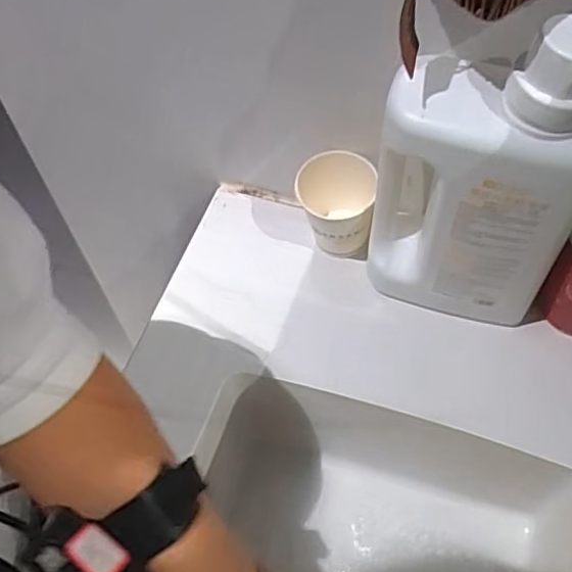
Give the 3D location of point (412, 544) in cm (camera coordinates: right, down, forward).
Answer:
(12.0, 24.1, 60.6)

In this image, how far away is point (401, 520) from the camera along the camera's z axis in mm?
616

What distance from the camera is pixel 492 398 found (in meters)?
0.59

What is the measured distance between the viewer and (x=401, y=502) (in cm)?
62.2

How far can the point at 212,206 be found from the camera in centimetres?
68.8

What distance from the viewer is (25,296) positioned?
335 millimetres

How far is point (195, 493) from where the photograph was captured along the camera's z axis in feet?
1.34

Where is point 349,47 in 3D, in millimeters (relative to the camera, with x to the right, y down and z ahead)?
(52, -190, 509)

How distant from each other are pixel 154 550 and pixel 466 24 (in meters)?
0.40

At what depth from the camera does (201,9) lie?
1.708ft

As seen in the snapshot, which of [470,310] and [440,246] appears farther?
[470,310]

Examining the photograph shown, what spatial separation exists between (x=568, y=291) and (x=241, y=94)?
0.34 m

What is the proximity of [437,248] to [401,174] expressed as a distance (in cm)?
10.2

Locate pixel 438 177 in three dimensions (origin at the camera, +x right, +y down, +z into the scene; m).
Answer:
(0.111, -0.078, 0.458)

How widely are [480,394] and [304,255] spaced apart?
21.7cm

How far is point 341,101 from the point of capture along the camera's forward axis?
55.8 centimetres

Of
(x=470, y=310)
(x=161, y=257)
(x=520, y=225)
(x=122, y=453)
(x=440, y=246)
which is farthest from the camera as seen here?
(x=161, y=257)

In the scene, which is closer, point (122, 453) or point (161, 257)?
point (122, 453)

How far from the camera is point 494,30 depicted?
0.45 meters

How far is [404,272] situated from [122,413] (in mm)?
304

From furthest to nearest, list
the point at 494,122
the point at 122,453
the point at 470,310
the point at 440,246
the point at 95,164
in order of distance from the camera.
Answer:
the point at 95,164 → the point at 470,310 → the point at 440,246 → the point at 494,122 → the point at 122,453

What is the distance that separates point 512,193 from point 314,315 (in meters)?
0.23
